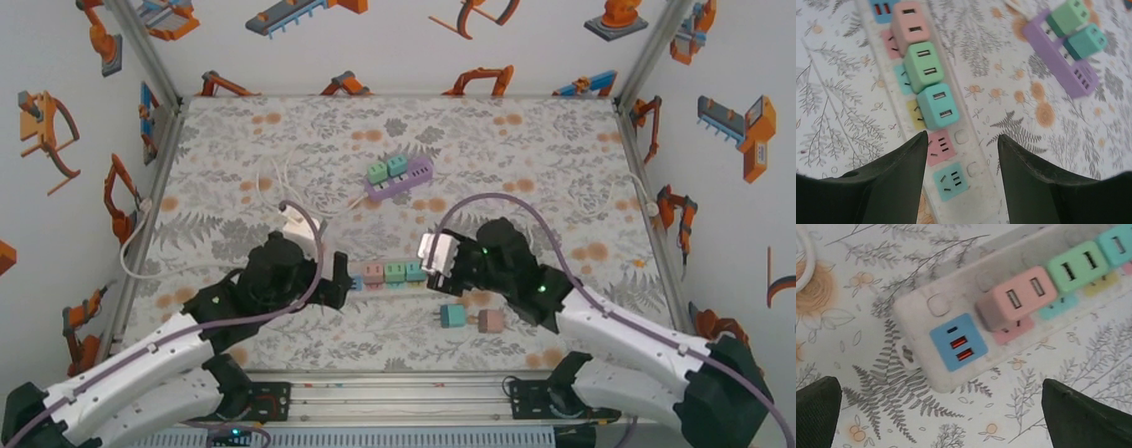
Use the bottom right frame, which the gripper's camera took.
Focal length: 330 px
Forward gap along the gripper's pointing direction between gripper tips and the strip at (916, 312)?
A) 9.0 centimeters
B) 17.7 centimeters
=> A)
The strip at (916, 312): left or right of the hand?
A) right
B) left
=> B)
